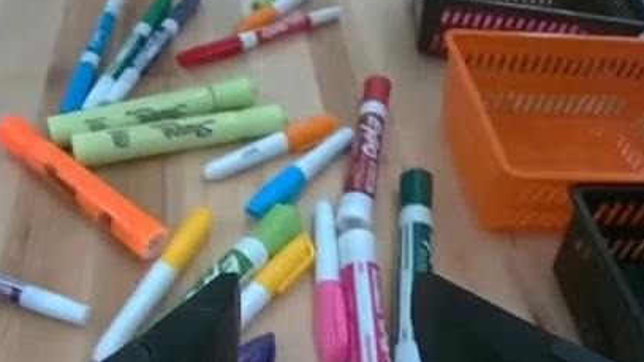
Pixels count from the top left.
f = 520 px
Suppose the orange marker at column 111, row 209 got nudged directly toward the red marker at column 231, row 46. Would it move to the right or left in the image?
right
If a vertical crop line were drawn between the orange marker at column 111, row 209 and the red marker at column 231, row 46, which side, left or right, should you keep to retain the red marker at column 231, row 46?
right
